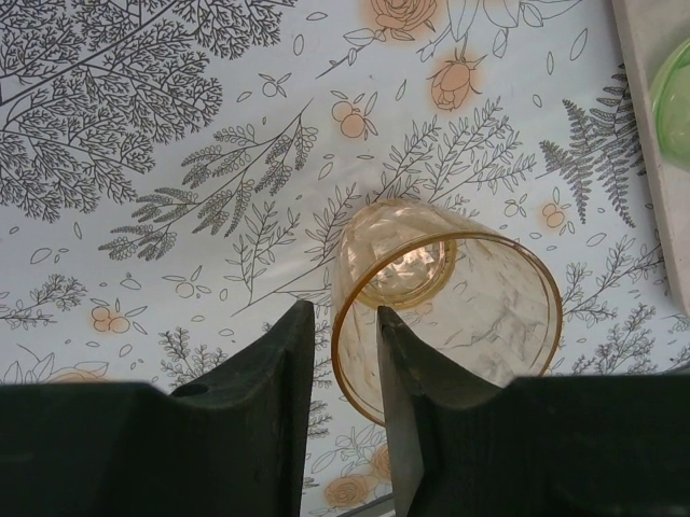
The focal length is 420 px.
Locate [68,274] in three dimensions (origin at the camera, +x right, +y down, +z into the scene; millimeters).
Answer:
(-123, 7, 189)

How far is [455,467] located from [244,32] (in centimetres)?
16.5

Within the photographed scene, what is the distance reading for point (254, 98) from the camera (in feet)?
0.557

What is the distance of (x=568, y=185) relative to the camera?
0.654ft

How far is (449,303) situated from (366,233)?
0.056m

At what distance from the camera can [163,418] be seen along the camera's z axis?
37mm

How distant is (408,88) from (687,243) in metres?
0.168

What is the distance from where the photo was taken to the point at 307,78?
0.169 m

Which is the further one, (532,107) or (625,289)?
(625,289)

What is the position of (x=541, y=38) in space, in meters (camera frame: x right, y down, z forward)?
(0.083, -0.092, 0.173)

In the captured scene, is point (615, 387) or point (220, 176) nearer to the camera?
point (615, 387)

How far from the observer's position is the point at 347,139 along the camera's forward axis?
0.180 meters

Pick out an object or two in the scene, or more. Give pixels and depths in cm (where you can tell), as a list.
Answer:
- amber glass (454, 312)
- table (162, 214): 18.3 cm

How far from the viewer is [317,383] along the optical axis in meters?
0.227

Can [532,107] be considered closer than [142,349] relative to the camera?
Yes

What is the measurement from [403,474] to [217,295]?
0.475 feet

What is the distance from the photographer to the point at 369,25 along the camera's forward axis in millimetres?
164

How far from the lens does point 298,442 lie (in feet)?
0.327
